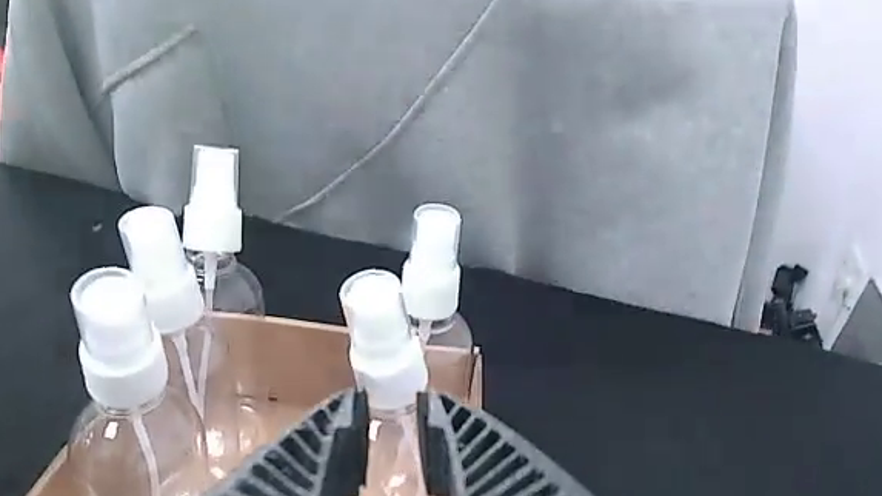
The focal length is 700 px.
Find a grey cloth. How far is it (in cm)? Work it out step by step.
Location: (573, 153)
Endpoints: (8, 67), (781, 162)
Apparent span = sqrt((781 - 8)^2 + (162 - 67)^2) = 779 px
Real span ≈ 54.5 cm
Distance = focal length * real span / apparent span = 700 * 54.5 / 779 = 49.0 cm
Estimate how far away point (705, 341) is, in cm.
43.8
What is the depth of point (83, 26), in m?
0.441
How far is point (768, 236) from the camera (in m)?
0.503
